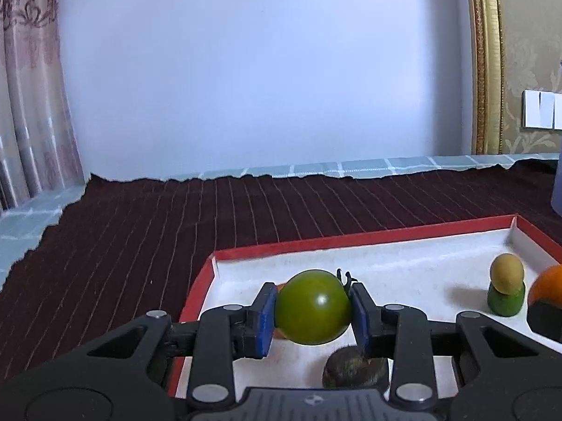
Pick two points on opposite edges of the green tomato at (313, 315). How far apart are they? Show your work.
Physical size ≈ 3.1 cm
Edges: (313, 269), (313, 345)
Apparent size = 345 - 269 = 76 px
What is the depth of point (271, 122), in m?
0.90
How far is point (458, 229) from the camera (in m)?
0.33
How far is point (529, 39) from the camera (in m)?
0.64
